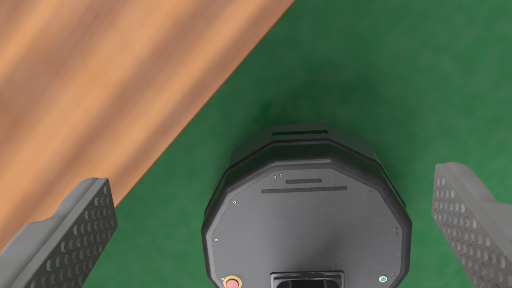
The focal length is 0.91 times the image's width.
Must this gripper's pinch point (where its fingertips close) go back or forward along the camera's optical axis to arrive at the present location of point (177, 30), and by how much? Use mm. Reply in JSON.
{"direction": "forward", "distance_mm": 160}

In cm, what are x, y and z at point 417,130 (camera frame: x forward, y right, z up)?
(127.4, 44.1, 3.7)

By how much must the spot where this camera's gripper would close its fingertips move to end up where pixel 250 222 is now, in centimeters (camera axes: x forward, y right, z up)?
(94.3, -1.8, -16.8)

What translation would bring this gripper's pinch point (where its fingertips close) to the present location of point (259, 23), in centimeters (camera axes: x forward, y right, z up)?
(15.5, -0.2, 10.0)

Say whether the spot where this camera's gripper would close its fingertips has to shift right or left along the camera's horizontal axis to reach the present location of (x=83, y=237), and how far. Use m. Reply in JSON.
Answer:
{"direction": "left", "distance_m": 0.057}

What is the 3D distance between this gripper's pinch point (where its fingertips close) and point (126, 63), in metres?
0.210

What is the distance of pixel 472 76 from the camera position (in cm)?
121.3

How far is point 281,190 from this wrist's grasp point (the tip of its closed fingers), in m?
0.912

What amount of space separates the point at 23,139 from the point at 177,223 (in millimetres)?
1091

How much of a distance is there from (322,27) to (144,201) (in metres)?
0.720

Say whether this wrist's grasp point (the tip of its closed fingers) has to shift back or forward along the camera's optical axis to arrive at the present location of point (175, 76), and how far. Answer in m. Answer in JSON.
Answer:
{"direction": "forward", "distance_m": 0.172}

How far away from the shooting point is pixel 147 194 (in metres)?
1.388

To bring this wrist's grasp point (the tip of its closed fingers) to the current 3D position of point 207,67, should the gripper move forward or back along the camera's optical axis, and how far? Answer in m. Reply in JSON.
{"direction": "forward", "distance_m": 0.169}

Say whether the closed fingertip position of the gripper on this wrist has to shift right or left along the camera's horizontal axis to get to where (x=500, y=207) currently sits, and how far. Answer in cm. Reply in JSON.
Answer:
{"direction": "right", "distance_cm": 6.1}

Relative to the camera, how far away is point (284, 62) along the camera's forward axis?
4.011ft

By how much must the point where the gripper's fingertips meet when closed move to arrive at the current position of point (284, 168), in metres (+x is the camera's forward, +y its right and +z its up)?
(0.888, 0.059, -0.037)

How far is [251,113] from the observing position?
127.9cm

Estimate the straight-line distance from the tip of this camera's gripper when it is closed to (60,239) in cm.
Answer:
6.9

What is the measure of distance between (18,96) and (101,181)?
22.9cm

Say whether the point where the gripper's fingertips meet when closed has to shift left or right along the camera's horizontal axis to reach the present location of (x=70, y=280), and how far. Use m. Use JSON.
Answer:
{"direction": "left", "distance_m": 0.057}
